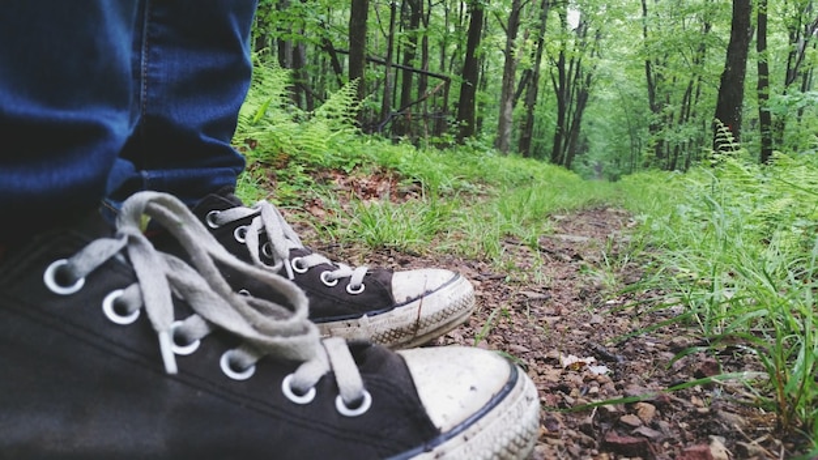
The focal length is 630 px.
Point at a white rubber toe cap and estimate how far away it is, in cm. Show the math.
Location: (455, 380)
Edge pixels: (414, 383), (507, 378)
Size in the image = √((507 - 414)² + (383 - 378)²) = 93 px
True size ≈ 4.3 cm
Depth = focal length · true size / size in the image = 630 · 4.3 / 93 = 29.1 cm
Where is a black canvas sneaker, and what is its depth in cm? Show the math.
Location: (340, 282)
Edge pixels: (194, 212), (452, 327)
Size in the image = √((452 - 194)² + (327 - 212)²) = 282 px
True size ≈ 18.3 cm
Depth = focal length · true size / size in the image = 630 · 18.3 / 282 = 40.9 cm
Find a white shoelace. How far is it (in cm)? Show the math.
Location: (214, 297)
Edge pixels: (97, 239), (366, 394)
Size in the image = √((366 - 97)² + (394 - 239)²) = 310 px
True size ≈ 13.8 cm
Depth = focal length · true size / size in the image = 630 · 13.8 / 310 = 28.0 cm
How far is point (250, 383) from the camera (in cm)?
27.3
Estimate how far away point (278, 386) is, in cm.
27.5
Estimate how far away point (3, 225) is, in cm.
25.8
